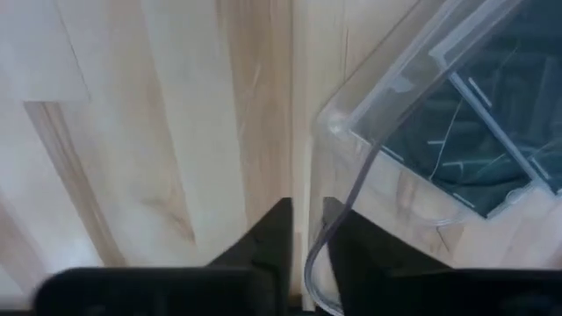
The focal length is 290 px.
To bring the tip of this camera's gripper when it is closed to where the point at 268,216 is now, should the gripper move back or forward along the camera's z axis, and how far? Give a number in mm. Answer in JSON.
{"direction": "back", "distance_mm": 23}

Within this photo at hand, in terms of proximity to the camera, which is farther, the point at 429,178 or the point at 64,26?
the point at 429,178

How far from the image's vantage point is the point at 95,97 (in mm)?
173

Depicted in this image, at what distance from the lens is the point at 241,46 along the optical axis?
0.520 ft

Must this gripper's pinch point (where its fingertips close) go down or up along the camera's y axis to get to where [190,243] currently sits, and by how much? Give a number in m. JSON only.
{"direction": "down", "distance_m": 0.051}

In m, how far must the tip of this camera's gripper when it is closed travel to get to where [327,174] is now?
0.095

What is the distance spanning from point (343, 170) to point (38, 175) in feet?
0.716

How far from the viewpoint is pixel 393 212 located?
0.220 m

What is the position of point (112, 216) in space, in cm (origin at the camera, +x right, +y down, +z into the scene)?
(-13.2, 4.4, 22.2)

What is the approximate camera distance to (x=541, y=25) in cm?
14.7

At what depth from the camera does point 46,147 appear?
19.0 centimetres

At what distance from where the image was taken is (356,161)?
0.196 metres

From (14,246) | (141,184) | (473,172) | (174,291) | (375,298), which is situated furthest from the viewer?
(14,246)

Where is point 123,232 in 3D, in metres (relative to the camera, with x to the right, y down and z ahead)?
(-0.129, 0.059, 0.230)

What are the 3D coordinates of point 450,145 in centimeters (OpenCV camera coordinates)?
(10.5, -0.9, 17.7)

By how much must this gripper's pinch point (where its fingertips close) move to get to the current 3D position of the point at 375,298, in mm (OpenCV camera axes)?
(10, 12, -47)

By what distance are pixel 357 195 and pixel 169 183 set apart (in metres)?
0.137

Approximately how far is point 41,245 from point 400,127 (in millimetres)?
297

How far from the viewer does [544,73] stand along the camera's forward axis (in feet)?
0.513

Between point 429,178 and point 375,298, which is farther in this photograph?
point 429,178

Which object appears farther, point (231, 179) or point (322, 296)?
point (322, 296)

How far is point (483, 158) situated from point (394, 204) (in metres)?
0.065

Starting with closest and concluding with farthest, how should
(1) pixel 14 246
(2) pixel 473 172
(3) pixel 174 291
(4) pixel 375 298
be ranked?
(3) pixel 174 291
(4) pixel 375 298
(2) pixel 473 172
(1) pixel 14 246

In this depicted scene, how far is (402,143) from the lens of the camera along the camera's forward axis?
179 millimetres

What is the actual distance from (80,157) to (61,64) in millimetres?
63

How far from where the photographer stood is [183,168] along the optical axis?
0.654 ft

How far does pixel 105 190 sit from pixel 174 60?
0.378ft
